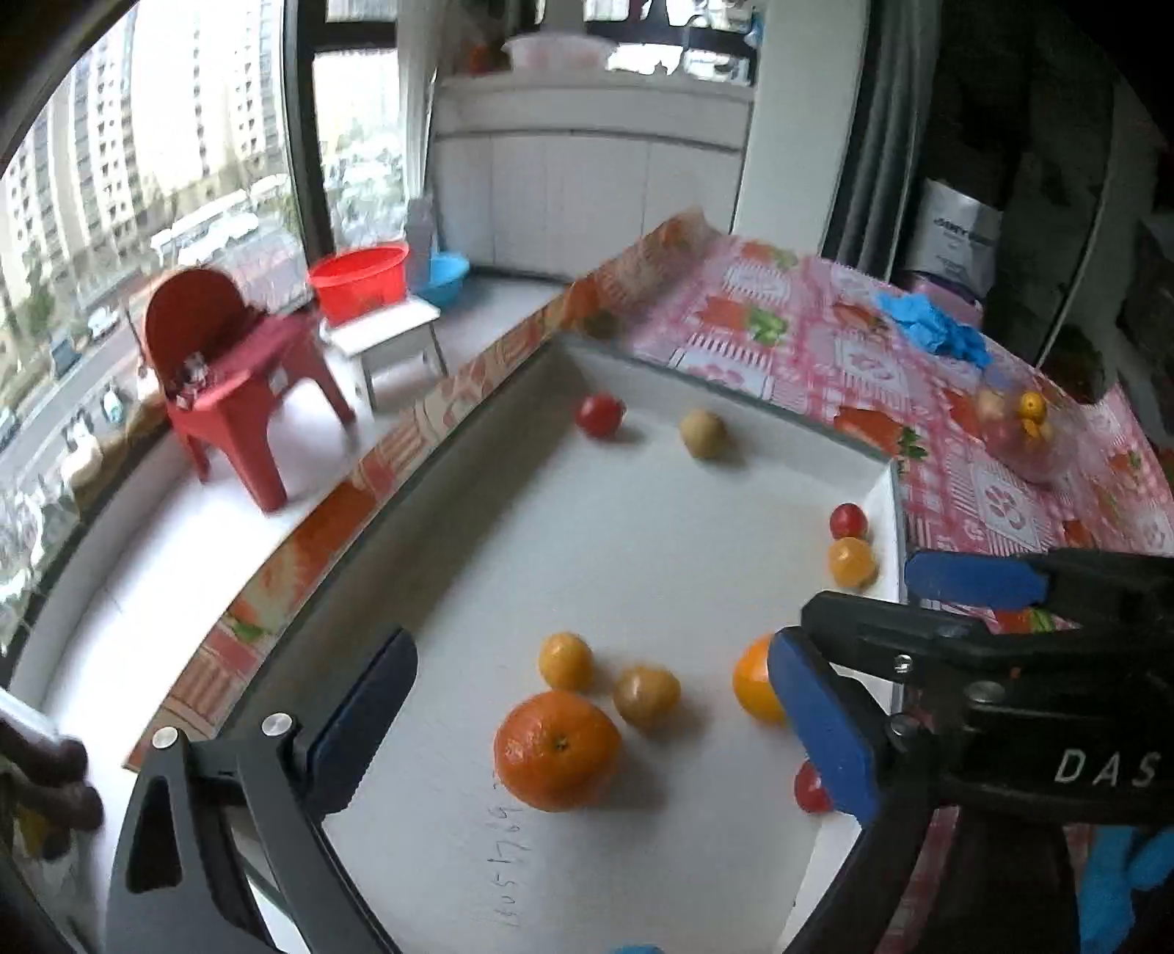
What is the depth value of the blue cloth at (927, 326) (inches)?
15in
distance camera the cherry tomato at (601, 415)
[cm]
23cm
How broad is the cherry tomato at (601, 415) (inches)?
1in
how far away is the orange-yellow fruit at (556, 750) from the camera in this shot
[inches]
4in
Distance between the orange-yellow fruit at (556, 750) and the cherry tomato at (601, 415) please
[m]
0.17m
